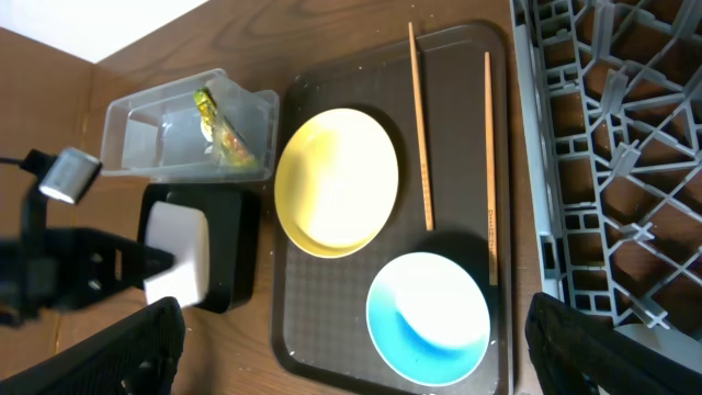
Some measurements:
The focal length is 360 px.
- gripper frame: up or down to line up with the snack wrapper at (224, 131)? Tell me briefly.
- Move down.
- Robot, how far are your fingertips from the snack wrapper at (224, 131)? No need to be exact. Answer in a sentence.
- Measured from the fingertips, the snack wrapper at (224, 131) is 420 mm away.
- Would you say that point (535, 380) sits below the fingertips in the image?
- Yes.
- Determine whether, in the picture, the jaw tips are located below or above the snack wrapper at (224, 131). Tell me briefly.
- In the picture, the jaw tips are below the snack wrapper at (224, 131).
